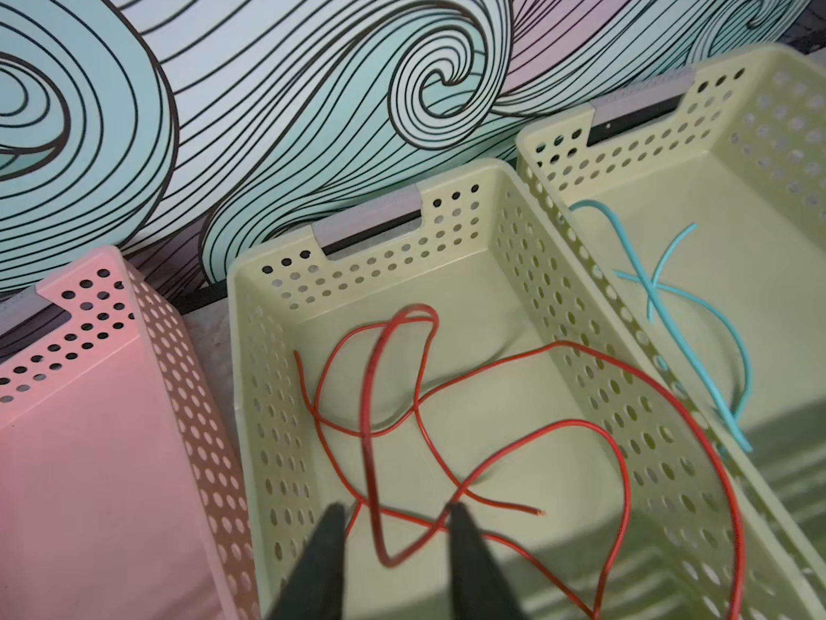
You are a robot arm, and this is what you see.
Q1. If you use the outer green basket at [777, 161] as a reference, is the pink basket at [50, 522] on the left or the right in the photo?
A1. left

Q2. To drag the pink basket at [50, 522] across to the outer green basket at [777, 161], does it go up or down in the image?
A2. up

